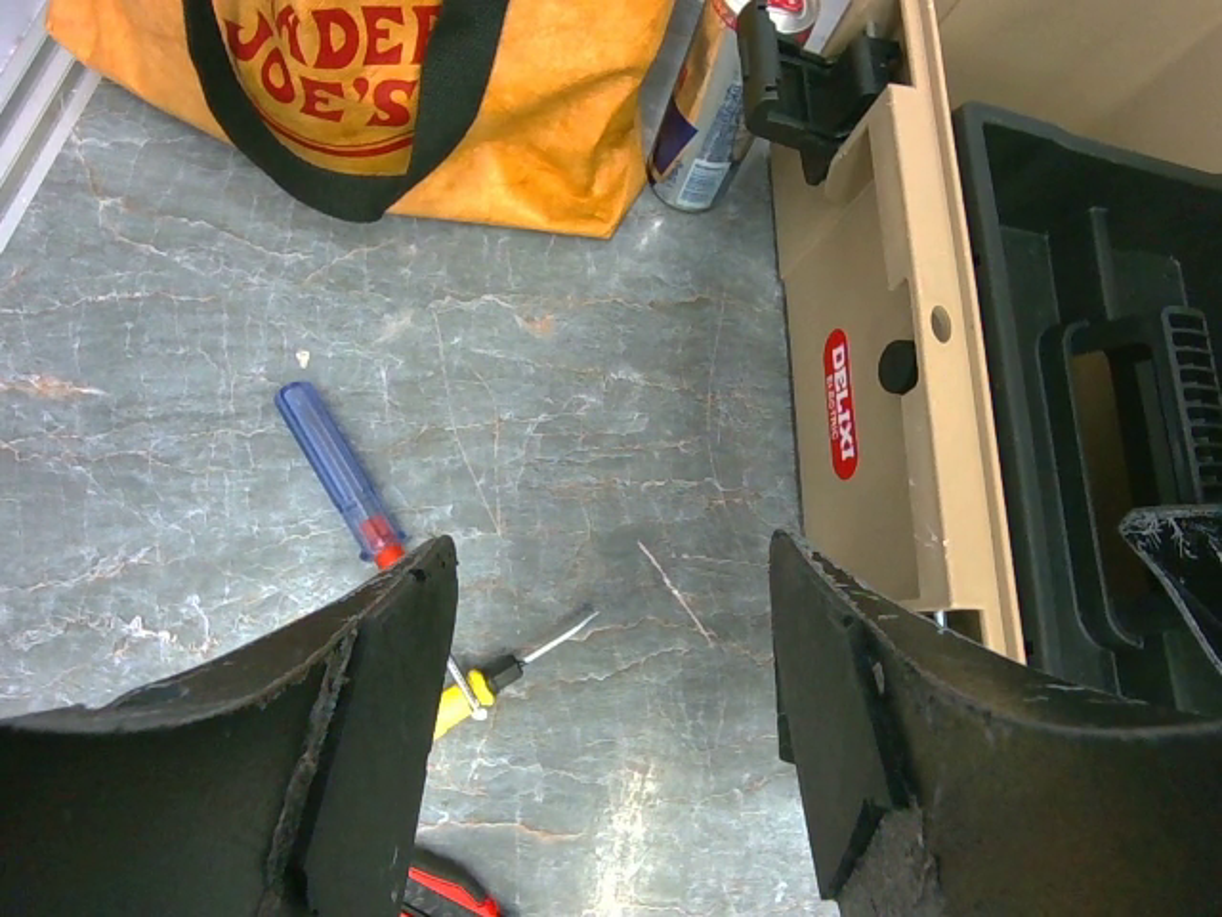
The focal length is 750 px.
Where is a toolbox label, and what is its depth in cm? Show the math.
Location: (842, 402)
Edge pixels: (834, 329), (846, 480)
Size in the image = √((846 − 834)² + (480 − 329)²) = 151 px
Physical size ≈ 7.9 cm
Distance from the camera = focal length × physical size ÷ size in the image = 750 × 7.9 ÷ 151 = 39.2 cm
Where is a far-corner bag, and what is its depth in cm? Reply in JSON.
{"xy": [382, 115], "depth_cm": 32.8}
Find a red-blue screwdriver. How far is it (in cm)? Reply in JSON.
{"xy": [335, 474], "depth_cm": 36.0}
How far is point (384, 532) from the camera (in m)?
0.358
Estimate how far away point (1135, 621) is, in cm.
30.4
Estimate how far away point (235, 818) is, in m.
0.063
